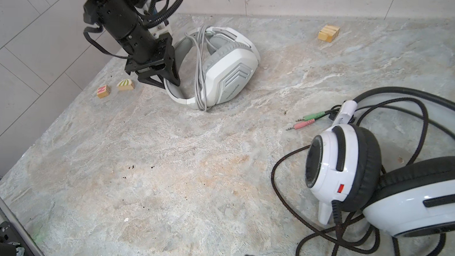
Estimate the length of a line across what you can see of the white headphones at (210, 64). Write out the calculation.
Actual size: about 16.8 cm
Edges: (187, 105), (232, 29)
Apparent size = sqrt((232 - 187)^2 + (105 - 29)^2) = 88 px
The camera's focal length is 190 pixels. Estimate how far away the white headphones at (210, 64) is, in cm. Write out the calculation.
Distance from the camera = focal length * actual size / apparent size = 190 * 16.8 / 88 = 36.3 cm
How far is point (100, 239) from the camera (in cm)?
35.3
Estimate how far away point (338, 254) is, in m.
0.249
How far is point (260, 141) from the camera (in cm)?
35.3
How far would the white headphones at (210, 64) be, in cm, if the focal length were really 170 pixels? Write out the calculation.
Distance from the camera = focal length * actual size / apparent size = 170 * 16.8 / 88 = 32.5 cm
